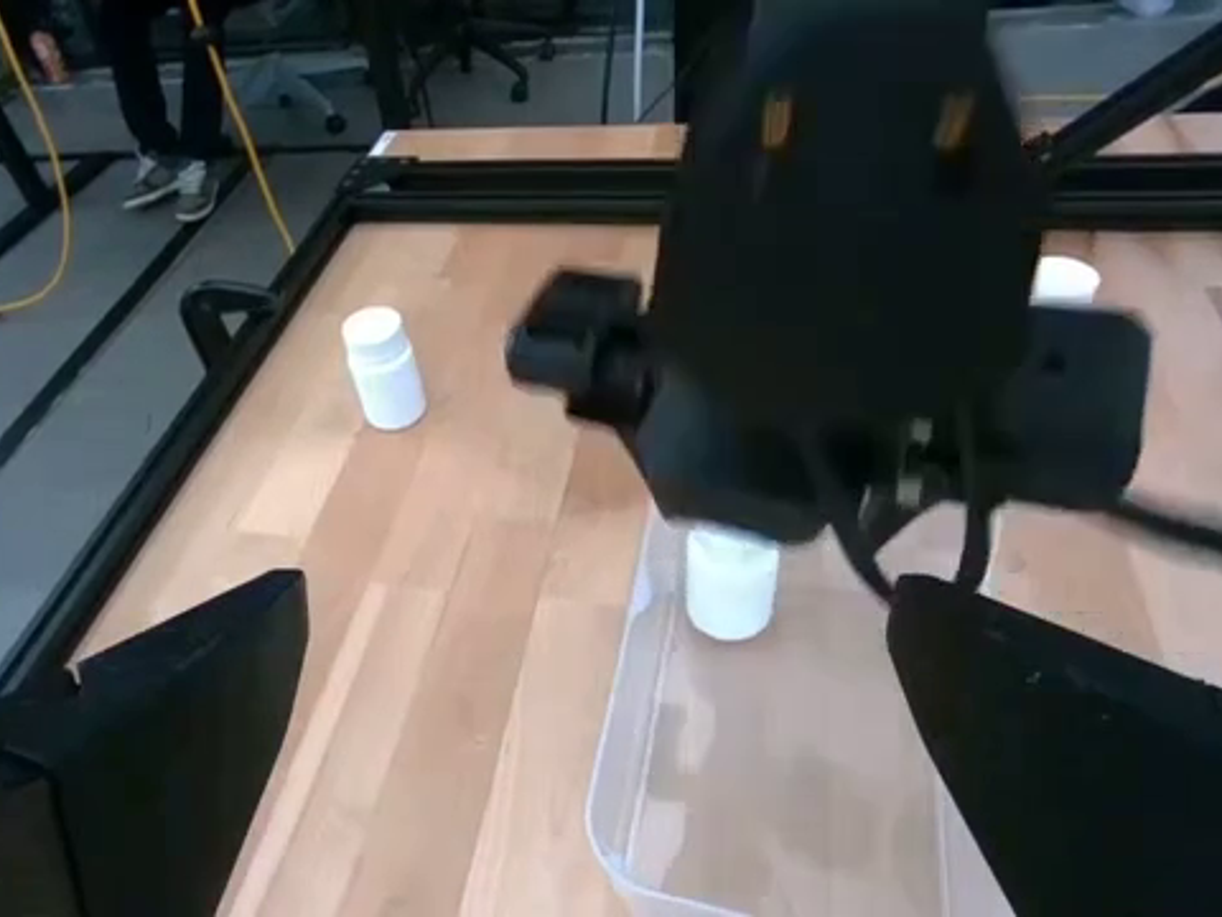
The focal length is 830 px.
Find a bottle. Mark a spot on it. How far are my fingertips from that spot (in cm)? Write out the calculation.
Where the fingertips would meet: at (575, 611), depth ≈ 11.0 cm
Bottle: at (385, 378), depth ≈ 50.8 cm
Forward = object depth - fingertip depth = 50.8 - 11.0 = 39.8 cm
Right of the fingertips ≈ -8.0 cm
Down from the fingertips ≈ -7.3 cm
Straight-line distance = √(forward² + right² + down²) = √(39.8² + (-8.0)² + (-7.3)²) = 41.2 cm
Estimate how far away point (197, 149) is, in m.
2.992
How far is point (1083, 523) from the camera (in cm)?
41.2
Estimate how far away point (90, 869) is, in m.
0.064
